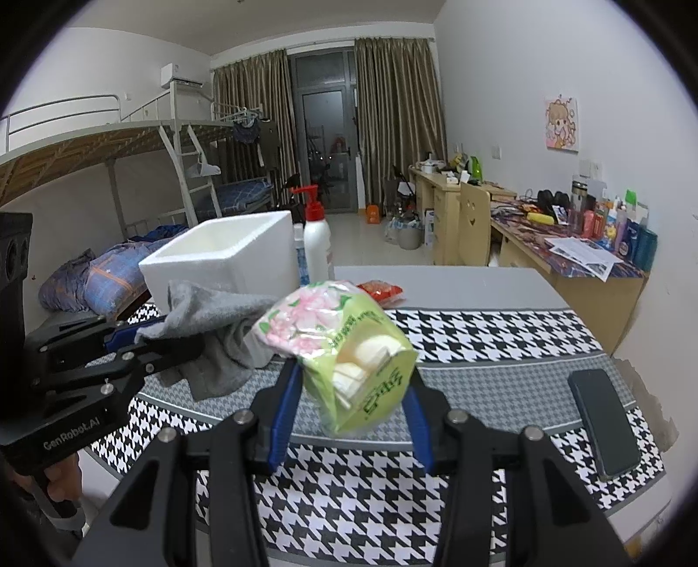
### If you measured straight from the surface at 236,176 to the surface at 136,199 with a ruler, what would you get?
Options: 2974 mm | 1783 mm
1783 mm

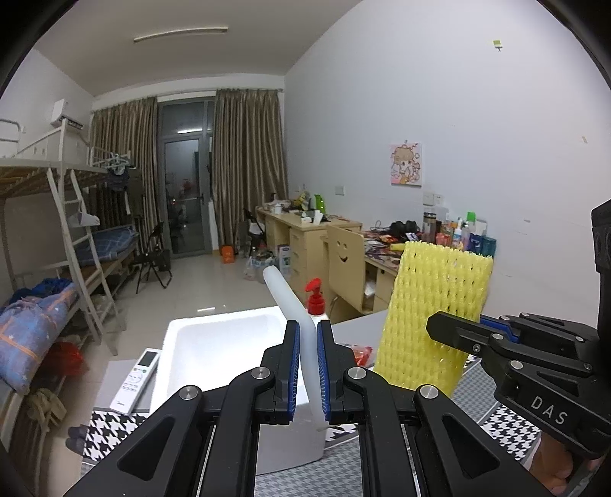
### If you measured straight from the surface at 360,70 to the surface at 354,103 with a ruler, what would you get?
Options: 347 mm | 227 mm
347 mm

